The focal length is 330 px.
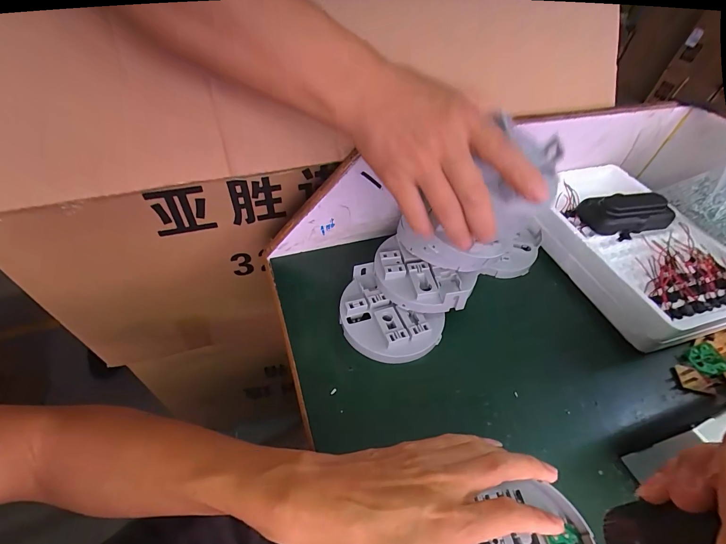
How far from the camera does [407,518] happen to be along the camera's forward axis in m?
0.195

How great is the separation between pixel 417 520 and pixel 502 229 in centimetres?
21.7

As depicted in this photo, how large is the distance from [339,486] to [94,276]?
1.280ft

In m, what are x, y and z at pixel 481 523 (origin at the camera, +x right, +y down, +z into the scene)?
(0.070, 0.149, 0.197)

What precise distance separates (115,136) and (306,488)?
0.374 metres

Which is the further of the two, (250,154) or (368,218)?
(368,218)

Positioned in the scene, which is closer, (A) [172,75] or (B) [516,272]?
(A) [172,75]

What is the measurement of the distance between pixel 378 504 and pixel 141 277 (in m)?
0.396

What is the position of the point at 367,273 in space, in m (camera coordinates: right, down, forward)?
(0.005, 0.001, 0.359)

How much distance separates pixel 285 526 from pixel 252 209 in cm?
32.6

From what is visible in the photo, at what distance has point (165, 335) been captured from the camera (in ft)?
1.636

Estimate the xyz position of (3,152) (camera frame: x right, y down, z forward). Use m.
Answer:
(-0.397, -0.132, 0.368)

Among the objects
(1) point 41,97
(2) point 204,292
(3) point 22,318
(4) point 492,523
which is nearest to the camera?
(4) point 492,523

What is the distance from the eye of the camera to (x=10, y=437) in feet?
0.771

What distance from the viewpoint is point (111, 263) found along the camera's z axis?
40.4cm

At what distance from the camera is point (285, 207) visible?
42.9 centimetres

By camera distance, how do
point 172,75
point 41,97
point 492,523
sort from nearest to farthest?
point 492,523 < point 172,75 < point 41,97

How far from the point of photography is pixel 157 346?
51.5 cm

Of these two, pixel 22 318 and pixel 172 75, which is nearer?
pixel 172 75

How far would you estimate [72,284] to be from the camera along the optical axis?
0.398m

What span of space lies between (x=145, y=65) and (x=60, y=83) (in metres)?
0.127

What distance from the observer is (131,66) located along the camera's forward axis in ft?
0.893

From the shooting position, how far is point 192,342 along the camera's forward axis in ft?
1.771
